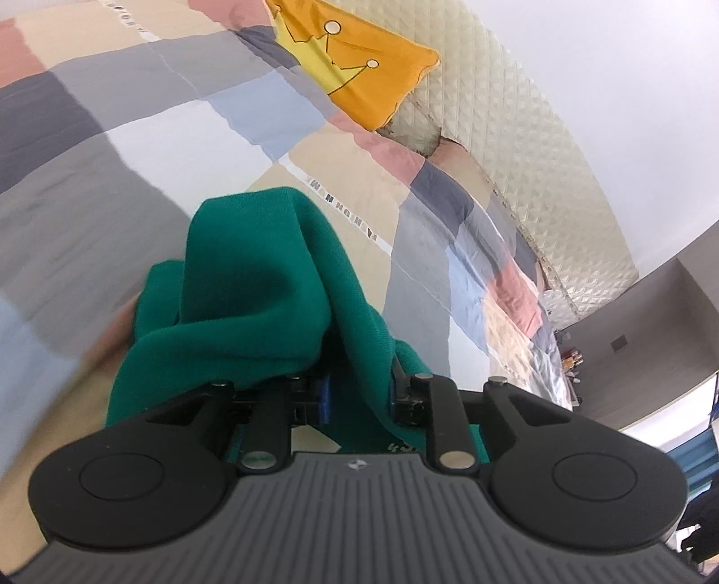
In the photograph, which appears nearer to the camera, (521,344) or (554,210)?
(521,344)

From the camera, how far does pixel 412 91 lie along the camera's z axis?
94.3 centimetres

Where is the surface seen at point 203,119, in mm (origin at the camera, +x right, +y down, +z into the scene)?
(-213, -221, 382)

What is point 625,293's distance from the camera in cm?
119.1

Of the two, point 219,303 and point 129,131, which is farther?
point 129,131

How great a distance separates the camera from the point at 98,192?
225 millimetres

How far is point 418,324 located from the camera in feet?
1.658

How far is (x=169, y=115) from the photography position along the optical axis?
13.19 inches

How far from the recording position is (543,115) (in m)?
0.914

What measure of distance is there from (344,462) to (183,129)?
16.63 inches

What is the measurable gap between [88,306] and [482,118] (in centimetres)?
112.1

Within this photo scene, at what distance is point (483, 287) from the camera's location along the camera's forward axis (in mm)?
829

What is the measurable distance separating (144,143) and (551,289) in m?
1.388

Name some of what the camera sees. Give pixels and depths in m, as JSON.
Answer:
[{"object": "bunched green knit garment", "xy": [252, 288], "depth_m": 0.105}, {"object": "pastel patchwork quilt", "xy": [135, 148], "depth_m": 0.276}]

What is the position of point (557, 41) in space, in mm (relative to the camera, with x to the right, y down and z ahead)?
(688, -844, 792)

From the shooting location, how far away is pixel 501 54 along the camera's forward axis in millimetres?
832

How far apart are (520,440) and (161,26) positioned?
28.53 inches

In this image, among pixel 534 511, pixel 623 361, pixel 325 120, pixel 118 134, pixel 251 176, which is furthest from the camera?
pixel 623 361
